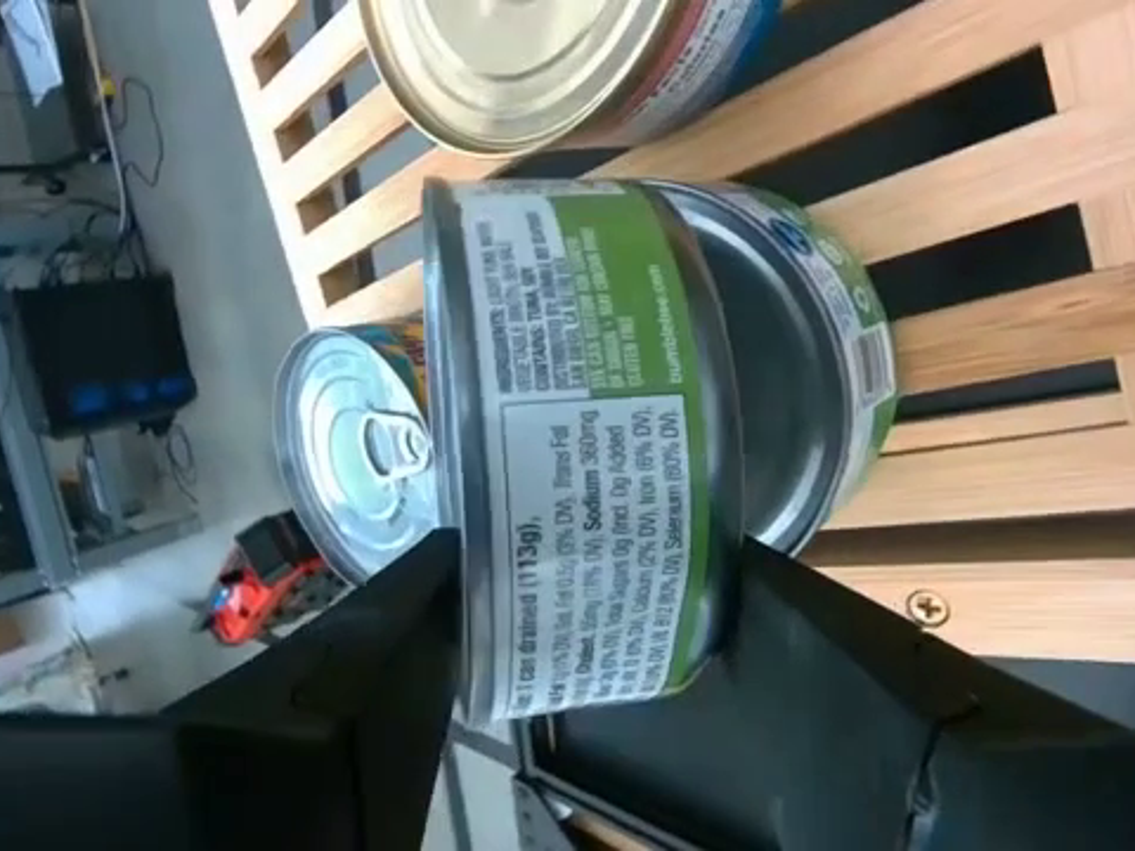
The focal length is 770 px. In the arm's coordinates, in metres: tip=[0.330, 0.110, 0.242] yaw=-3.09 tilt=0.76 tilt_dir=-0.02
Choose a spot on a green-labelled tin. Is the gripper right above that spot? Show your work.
Green-labelled tin: at (649, 450)
Spot straight below the gripper: (595, 565)
Gap right in the picture ≈ 0.011 m
Gap up in the picture ≈ 0.020 m
Picture right, in the arm's axes = (cos(yaw), sin(yaw)) = (cos(-3.09), sin(-3.09)) = (-0.999, -0.052)
Picture up, in the arm's axes = (-sin(yaw), cos(yaw)) = (0.052, -0.999)
Move = gap right × picture right + gap up × picture up = 0.011 × (-0.999, -0.052) + 0.020 × (0.052, -0.999) = (-0.010, -0.021) m
New position = tip + move = (0.330, 0.110) + (-0.010, -0.021) = (0.320, 0.089) m
Length of the move = √((-0.010)² + (-0.021)²) = 0.023 m
Lined up (within 0.02 m)? 0.023 ≥ 0.02, so no
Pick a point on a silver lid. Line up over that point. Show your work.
Silver lid: at (362, 450)
Spot straight below the gripper: (595, 565)
Gap right in the picture ≈ -0.125 m
Gap up in the picture ≈ -0.023 m, after correcting for the viewing angle (in raw pixels, the point is above the landing spot)
Picture right, in the arm's axes = (cos(yaw), sin(yaw)) = (cos(-3.09), sin(-3.09)) = (-0.999, -0.052)
Picture up, in the arm's axes = (-sin(yaw), cos(yaw)) = (0.052, -0.999)
Move = gap right × picture right + gap up × picture up = -0.125 × (-0.999, -0.052) + (-0.023) × (0.052, -0.999) = (0.124, 0.029) m
New position = tip + move = (0.330, 0.110) + (0.124, 0.029) = (0.454, 0.139) m
Length of the move = √(0.124² + 0.029²) = 0.127 m
Lined up already (within 0.02 m)? 0.127 ≥ 0.02, so no
